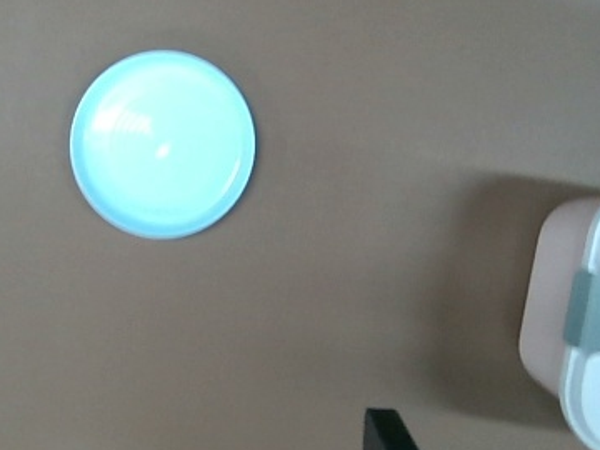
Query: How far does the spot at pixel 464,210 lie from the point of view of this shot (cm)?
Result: 70.0 centimeters.
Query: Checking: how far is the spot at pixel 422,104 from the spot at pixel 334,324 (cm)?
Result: 24.6 centimeters.
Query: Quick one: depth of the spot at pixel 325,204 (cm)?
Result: 67.9 centimeters.
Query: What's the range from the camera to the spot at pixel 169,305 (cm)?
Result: 66.5 centimeters.
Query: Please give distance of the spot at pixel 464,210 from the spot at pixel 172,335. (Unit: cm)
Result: 33.1 centimeters.
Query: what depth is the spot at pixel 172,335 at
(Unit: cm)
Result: 66.8 centimeters.
